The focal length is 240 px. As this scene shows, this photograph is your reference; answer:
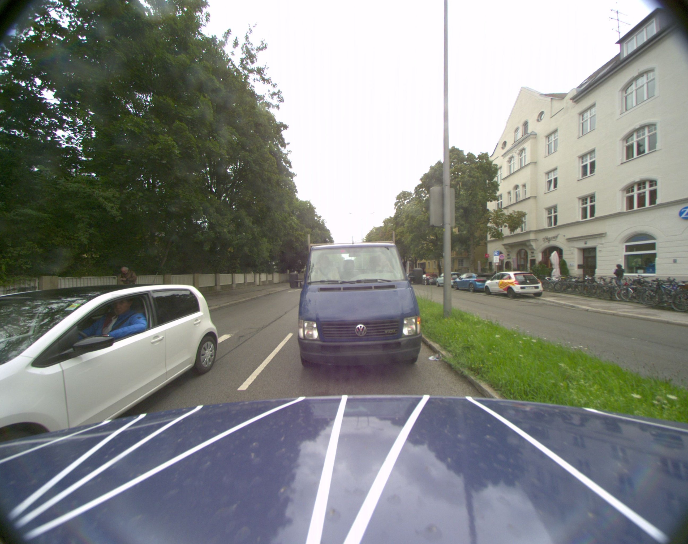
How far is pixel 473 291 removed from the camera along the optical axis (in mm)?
18515

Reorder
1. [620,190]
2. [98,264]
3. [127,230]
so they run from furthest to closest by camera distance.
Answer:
[620,190]
[127,230]
[98,264]

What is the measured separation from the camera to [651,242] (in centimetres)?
1563

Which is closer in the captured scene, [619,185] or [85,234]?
[85,234]

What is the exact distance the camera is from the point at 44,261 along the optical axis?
27.6ft

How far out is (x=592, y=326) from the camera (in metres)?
7.27

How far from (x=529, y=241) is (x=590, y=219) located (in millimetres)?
5624

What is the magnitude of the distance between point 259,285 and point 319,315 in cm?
2743

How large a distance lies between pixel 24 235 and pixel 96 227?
2226mm

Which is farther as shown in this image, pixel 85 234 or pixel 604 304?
pixel 604 304

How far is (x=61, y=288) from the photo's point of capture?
8956mm

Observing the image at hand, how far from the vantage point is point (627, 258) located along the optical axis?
17180mm

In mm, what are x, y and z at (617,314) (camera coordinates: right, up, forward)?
(10079, -1465, 8939)

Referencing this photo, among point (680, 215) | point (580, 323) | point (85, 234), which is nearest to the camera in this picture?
point (580, 323)

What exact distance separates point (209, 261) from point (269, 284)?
541 inches

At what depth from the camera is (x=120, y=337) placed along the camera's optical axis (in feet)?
8.99

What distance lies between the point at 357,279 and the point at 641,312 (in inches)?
450

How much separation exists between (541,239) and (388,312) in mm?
28539

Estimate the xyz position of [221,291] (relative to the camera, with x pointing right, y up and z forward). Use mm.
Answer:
(-10314, -1424, 20122)

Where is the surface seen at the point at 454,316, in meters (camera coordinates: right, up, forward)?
(2.85, -1.09, 6.30)

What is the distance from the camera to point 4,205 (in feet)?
23.4

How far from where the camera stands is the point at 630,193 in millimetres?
17025

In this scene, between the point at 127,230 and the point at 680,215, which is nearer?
the point at 127,230
